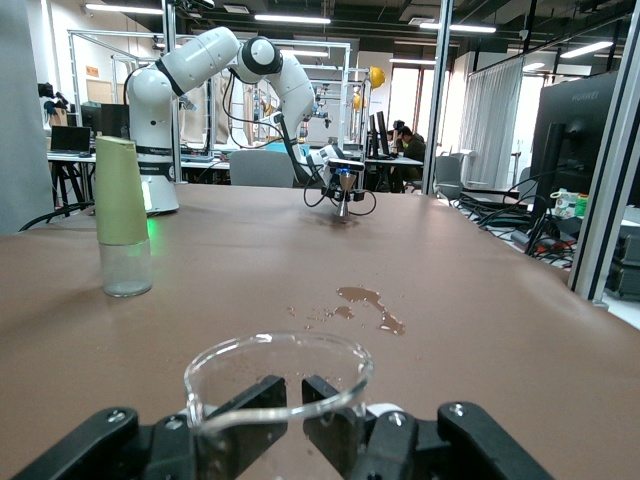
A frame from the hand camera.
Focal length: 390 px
Q1. The spot at (x=264, y=158) is how far from the camera? Tell me briefly.
A1. 266.3 centimeters from the camera.

Q2. Could you tell me how far apart the spot at (x=148, y=163) and the spot at (x=433, y=126) really are? Tell me briefly.
A2. About 119.3 centimeters, straight-line.

Q3. What's the camera depth reading for the spot at (x=116, y=181)? Tell me briefly.
A3. Around 54.8 centimeters.

Q4. Give me the direct distance from the spot at (x=264, y=158) to the spot at (x=159, y=214). Tell me briefly.
A4. About 159.6 centimeters, straight-line.

Q5. What depth would a depth sensor at the camera report for the spot at (x=159, y=214)? Tell me briefly.
A5. It's roughly 114.7 centimeters from the lens.

Q6. Depth to the spot at (x=365, y=382), please. Tell me briefly.
A6. About 12.4 centimeters from the camera.

Q7. Is the spot at (x=433, y=126) at a shallower depth than the spot at (x=148, y=163)?
A7. No

